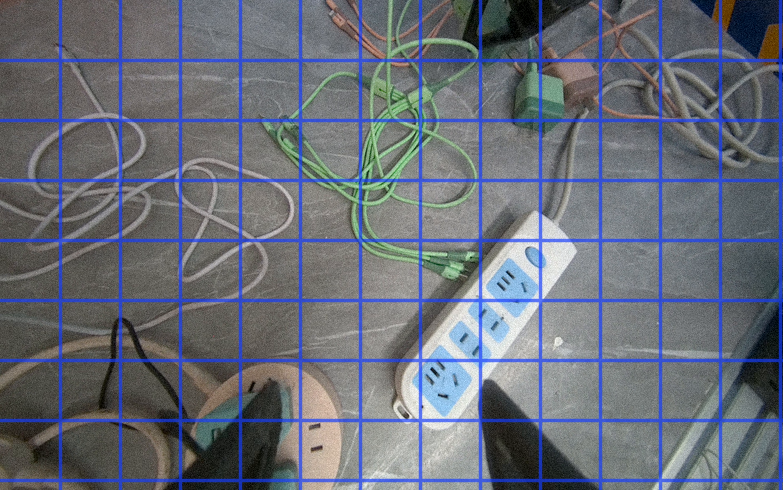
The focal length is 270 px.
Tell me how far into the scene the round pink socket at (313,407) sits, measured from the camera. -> Looks like 191 mm.
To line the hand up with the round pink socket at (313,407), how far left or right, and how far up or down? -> That's 46 mm left and 96 mm down.
